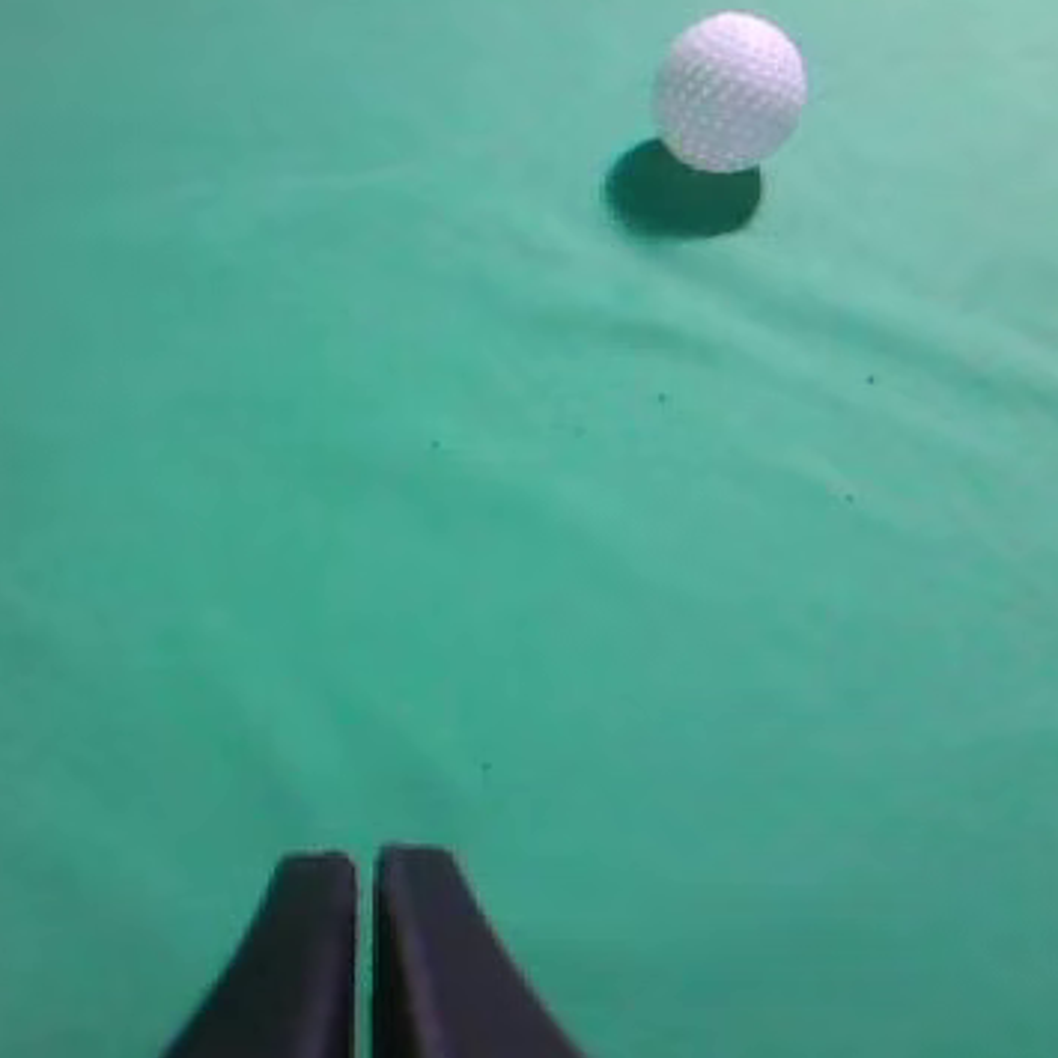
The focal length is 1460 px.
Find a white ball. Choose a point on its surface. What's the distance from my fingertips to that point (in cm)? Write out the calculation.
Where the fingertips would meet: at (377, 965), depth: about 12.0 cm
White ball: at (728, 93), depth: about 38.1 cm
Ahead = object depth - fingertip depth = 38.1 - 12.0 = 26.1 cm
Right of the fingertips: about 9.6 cm
Down from the fingertips: about -15.7 cm
Distance = sqrt(ahead^2 + right^2 + down^2) = sqrt(26.1^2 + 9.6^2 + (-15.7)^2) = 31.9 cm
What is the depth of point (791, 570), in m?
0.326
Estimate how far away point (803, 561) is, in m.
0.328
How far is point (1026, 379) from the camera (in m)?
0.365
